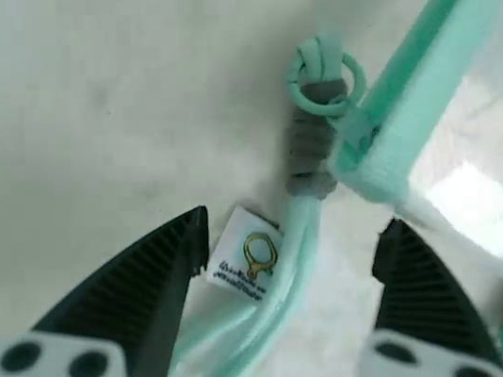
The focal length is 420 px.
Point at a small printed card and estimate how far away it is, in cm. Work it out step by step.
Pixel: (243, 259)
Opposite edges: (231, 289), (262, 219)
Span in the image = √((262 − 231)² + (289 − 219)²) = 77 px
Physical span ≈ 2.9 cm
Distance = focal length × physical span / span in the image = 420 × 2.9 / 77 = 15.8 cm
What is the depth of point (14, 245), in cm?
15.8
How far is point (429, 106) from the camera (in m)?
0.113
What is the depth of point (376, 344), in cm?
7.7
